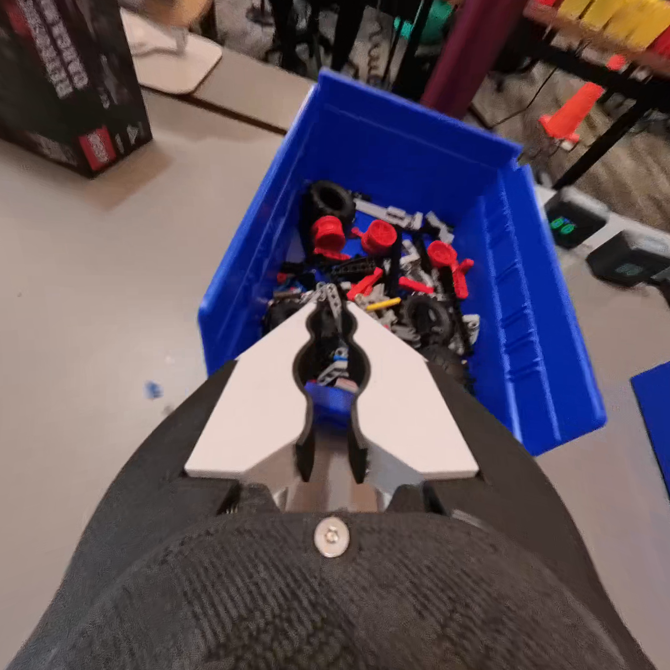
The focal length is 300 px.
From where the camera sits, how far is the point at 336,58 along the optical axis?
1.689 m

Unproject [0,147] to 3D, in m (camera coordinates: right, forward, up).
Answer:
(-0.307, 0.265, 0.172)

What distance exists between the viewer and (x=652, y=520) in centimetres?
28.3

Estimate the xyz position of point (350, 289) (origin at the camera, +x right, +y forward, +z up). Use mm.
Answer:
(13, 267, 41)

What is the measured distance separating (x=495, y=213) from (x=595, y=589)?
0.322 m

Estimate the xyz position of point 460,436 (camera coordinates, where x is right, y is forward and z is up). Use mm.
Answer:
(30, 72, -24)

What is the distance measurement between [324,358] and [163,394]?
11.5cm

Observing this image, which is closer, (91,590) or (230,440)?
(91,590)

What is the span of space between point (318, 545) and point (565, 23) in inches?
70.27

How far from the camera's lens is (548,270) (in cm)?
21.8

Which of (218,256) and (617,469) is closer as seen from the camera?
(218,256)

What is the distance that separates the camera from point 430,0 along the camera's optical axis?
1.304 meters

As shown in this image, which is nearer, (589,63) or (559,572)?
(559,572)

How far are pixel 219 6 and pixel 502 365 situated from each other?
3065mm

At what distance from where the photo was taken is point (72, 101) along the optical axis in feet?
0.756

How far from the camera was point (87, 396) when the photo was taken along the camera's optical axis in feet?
0.633

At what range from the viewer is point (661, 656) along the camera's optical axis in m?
0.227

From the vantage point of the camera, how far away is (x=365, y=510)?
204mm

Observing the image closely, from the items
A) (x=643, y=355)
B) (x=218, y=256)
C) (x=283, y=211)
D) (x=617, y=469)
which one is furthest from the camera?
(x=643, y=355)

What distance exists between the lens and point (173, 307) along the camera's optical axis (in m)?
0.236

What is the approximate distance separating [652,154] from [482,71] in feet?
14.042

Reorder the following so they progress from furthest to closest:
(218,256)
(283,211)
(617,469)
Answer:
(617,469) > (218,256) > (283,211)

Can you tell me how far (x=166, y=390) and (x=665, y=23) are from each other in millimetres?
1994
